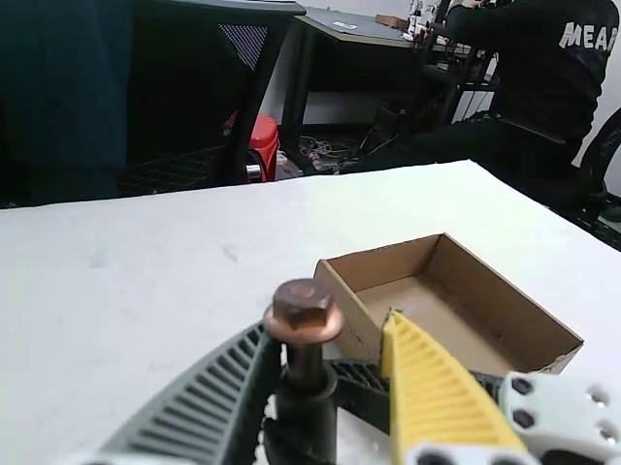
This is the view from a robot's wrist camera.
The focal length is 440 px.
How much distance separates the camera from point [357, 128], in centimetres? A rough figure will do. 278 cm
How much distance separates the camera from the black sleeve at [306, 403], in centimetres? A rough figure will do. 13 cm
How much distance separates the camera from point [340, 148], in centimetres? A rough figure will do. 252 cm
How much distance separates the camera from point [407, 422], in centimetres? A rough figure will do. 8 cm
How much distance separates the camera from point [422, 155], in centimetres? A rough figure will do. 165 cm
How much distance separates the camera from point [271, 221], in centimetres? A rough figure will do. 55 cm
